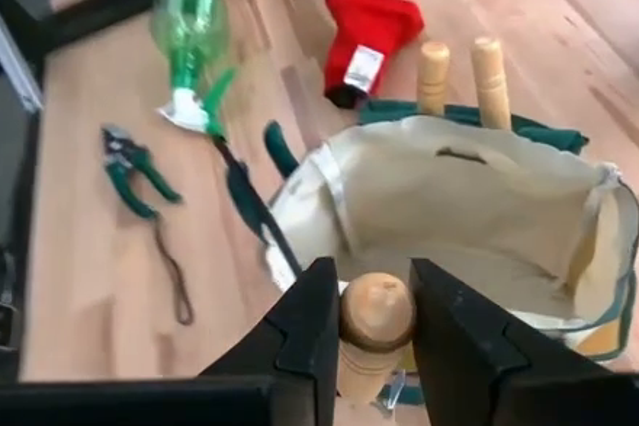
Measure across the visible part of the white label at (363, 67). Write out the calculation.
Actual span ≈ 3.7 cm
Opposite edges: (356, 86), (371, 50)
Apparent span = √((371 − 356)² + (86 − 50)²) = 39 px
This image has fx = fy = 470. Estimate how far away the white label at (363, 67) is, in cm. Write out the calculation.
Distance = focal length × actual span / apparent span = 470 × 3.7 / 39 = 44.6 cm
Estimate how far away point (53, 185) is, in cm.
54.8
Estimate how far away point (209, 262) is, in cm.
44.3
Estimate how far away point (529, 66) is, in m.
0.465
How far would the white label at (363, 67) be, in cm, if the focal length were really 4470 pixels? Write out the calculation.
Distance = focal length × actual span / apparent span = 4470 × 3.7 / 39 = 424.1 cm
